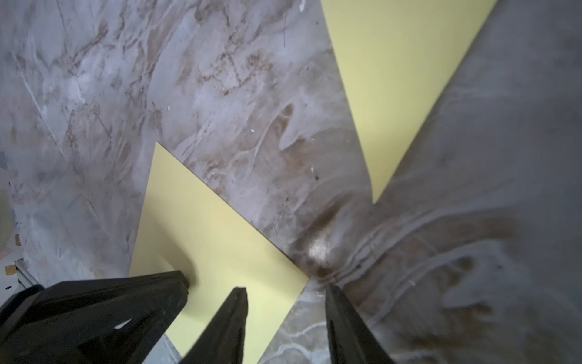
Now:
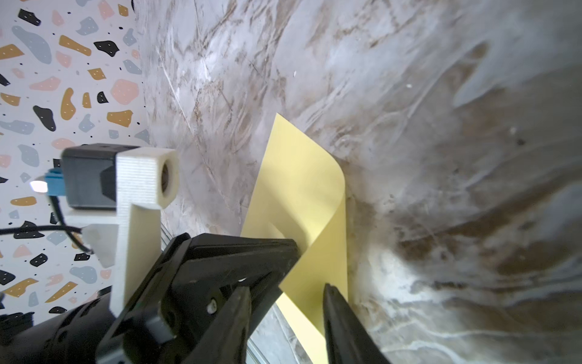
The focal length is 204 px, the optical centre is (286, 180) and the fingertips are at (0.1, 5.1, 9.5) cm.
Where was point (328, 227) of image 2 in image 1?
[210, 255]
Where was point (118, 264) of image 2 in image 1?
out of view
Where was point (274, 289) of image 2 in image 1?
[152, 331]
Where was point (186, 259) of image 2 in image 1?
[22, 324]
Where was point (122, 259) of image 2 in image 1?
out of view
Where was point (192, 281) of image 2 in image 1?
[23, 353]
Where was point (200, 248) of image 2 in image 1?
[50, 303]
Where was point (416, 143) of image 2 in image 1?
[261, 177]
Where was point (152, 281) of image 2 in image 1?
out of view
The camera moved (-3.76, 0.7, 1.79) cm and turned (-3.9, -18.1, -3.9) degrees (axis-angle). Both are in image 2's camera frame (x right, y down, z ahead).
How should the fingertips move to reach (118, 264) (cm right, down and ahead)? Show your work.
Match in image 1: out of view, so can't triangulate
Depth ≈ 11.1 cm
Right of the camera ≈ -9.2 cm
Down from the camera ≈ 4.3 cm
Offset = (right, down, depth) - fingertips = (-9.2, 4.3, 11.1) - (0.1, 5.1, 9.5) = (-9.3, -0.8, 1.6) cm
Between the fingers? no
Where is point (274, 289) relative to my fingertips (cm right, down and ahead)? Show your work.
Match in image 1: (152, 331)
Lens distortion: small
Without the rotation = (152, 331) rotated by (3.9, 18.1, 3.9) degrees = (227, 286)
Disparity in x = 227 - 274 = -47 px
Pixels from centre = 227 - 286 = -59 px
Depth = (focal length × move right - pixels from centre × move ahead) / disparity = (204 × (-3.76) - (-59) × 1.79) / (-47) = (-767.04 - (-105.61)) / (-47) = -661.43 / (-47) = 14.1 cm
Right of the camera ≈ -0.9 cm
Down from the camera ≈ 7.0 cm
Offset = (right, down, depth) - fingertips = (-0.9, 7.0, 14.1) - (0.1, 5.1, 9.5) = (-1.0, 1.9, 4.6) cm
Between the fingers? no
